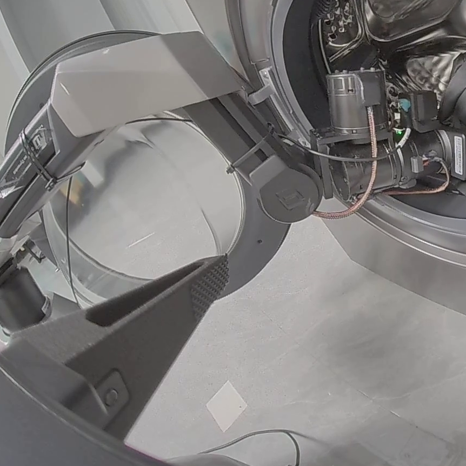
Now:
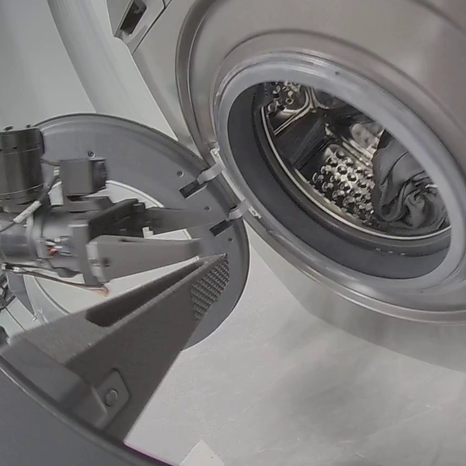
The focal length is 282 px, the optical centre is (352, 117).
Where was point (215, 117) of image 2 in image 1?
[269, 24]
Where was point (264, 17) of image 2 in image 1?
out of view
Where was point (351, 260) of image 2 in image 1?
[413, 198]
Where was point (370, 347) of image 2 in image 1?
[414, 299]
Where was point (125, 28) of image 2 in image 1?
out of view
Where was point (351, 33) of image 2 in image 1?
out of view
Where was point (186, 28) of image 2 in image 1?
out of view
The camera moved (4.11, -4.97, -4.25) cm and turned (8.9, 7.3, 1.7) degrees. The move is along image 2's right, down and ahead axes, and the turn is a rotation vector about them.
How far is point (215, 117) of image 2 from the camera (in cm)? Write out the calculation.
Same point in image 1: (269, 24)
Lens distortion: too large to triangulate
Depth by eye ≈ 32.2 cm
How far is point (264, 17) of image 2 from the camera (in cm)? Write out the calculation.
Same point in image 1: out of view, so can't triangulate
Depth by eye ≈ 20.5 cm
